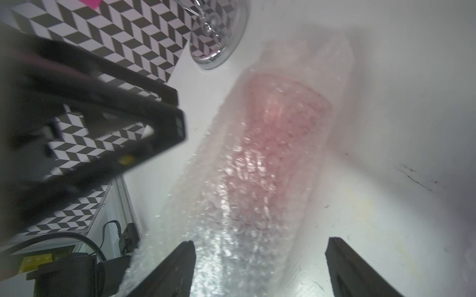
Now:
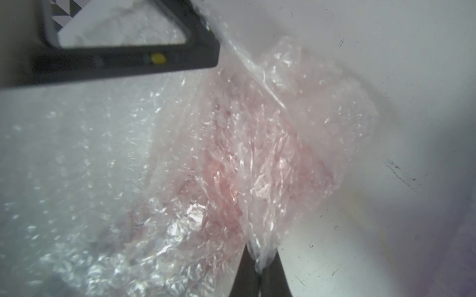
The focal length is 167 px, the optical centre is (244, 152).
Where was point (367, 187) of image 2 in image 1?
[378, 194]
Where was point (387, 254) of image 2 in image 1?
[410, 265]
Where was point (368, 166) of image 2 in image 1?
[376, 173]
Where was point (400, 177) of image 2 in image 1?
[417, 180]
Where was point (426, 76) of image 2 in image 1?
[440, 60]
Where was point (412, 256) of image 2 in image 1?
[443, 269]
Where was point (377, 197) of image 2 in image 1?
[391, 205]
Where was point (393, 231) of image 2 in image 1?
[414, 240]
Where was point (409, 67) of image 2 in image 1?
[416, 56]
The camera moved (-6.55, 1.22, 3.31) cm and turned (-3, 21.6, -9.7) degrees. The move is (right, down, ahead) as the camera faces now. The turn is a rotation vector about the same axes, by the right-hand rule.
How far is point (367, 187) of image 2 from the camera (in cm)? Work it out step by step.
Same point in image 1: (378, 194)
Lens distortion: small
Without the rotation = (378, 194) rotated by (3, -21.6, 9.7) degrees = (289, 191)
Parallax in x = 289 - 367 = -78 px
Pixels from centre = 289 - 244 = 45 px
Depth = (focal length × move right - pixels from centre × move ahead) / parallax = (167 × (-6.55) - 45 × 3.31) / (-78) = (-1093.85 - 148.95) / (-78) = -1242.8 / (-78) = 15.9 cm
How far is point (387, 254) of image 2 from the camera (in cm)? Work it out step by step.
Same point in image 1: (410, 265)
Lens distortion: small, but non-square pixels can throw off triangulation
Estimated depth ≈ 14.7 cm
